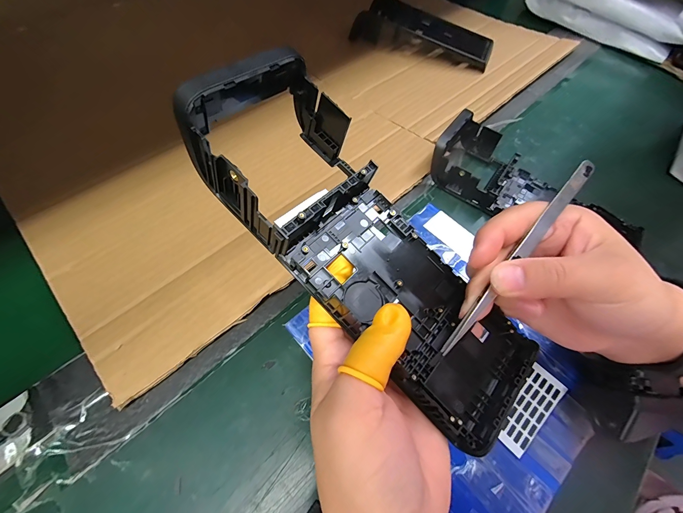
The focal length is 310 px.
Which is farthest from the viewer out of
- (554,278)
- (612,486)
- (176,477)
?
(612,486)

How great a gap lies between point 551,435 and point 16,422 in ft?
1.182

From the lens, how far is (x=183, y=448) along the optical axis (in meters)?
0.206

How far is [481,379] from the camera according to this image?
0.170 metres

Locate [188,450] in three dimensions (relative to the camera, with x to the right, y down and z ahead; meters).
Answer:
(-0.102, 0.129, 0.205)

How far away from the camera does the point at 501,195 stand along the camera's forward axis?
331 mm

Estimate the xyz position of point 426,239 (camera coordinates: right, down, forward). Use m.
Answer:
(0.080, -0.016, 0.291)

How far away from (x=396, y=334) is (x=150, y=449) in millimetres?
192

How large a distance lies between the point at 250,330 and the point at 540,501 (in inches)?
8.94

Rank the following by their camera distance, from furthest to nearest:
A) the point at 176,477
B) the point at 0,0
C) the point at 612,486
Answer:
the point at 0,0 > the point at 612,486 > the point at 176,477

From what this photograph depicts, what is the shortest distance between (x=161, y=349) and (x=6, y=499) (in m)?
0.114

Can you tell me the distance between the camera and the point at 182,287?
25.8 cm

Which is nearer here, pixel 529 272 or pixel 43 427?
pixel 529 272

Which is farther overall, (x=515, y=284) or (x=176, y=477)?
(x=176, y=477)

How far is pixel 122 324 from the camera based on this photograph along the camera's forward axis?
0.238 m

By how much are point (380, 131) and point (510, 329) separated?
278 millimetres

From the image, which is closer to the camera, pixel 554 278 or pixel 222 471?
pixel 554 278

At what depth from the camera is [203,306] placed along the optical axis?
0.249 m

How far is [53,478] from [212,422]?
98mm

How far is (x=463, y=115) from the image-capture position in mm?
325

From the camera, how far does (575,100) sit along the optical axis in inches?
17.91

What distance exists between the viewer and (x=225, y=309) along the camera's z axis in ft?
0.812

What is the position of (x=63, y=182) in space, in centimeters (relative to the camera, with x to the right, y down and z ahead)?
(-30.2, -8.1, 33.5)
